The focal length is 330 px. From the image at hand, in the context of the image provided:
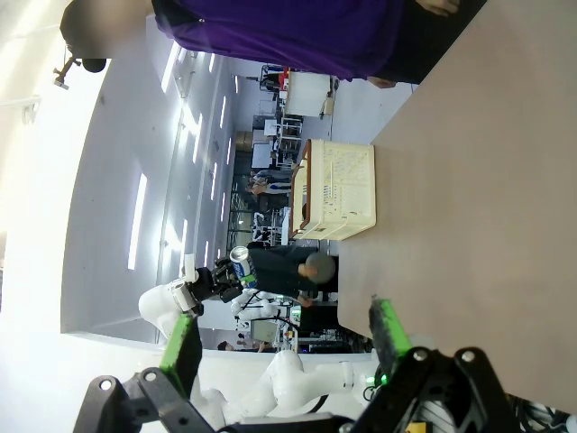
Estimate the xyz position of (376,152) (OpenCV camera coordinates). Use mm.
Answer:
(268, -214, 941)

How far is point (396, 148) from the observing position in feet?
2.60

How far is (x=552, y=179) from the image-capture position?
30.4cm

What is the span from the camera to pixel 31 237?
5.772ft

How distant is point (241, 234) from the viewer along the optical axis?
5095mm

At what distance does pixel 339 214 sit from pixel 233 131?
447.2 cm

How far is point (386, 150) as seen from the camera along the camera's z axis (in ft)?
2.84

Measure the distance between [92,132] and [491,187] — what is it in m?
2.51

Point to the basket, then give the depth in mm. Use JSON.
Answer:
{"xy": [341, 189], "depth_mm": 917}

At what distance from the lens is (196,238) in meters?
4.80

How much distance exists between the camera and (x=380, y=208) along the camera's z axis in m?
0.89

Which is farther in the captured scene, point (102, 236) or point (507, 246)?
point (102, 236)

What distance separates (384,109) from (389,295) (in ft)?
7.88

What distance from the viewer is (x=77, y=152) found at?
1925 millimetres

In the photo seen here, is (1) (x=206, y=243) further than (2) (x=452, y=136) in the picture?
Yes

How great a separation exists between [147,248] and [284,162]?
258.0 cm

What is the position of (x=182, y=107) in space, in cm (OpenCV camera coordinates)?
(-145.7, -157.9, 409.8)

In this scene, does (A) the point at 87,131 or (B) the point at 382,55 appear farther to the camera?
(A) the point at 87,131
